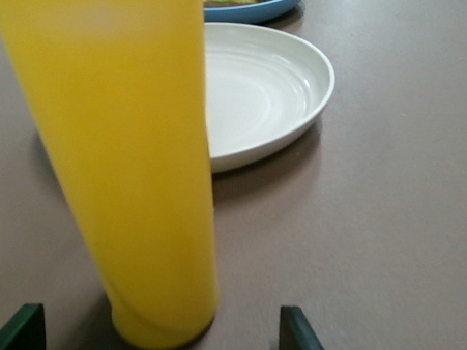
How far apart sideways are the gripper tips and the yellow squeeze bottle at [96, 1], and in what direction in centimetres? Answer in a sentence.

Measured left/right from the fingertips, the yellow squeeze bottle at [96, 1] sits 0.7 cm to the left.

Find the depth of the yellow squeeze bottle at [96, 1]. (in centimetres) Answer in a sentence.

The distance between the lens and the yellow squeeze bottle at [96, 1] is 7.0 cm.

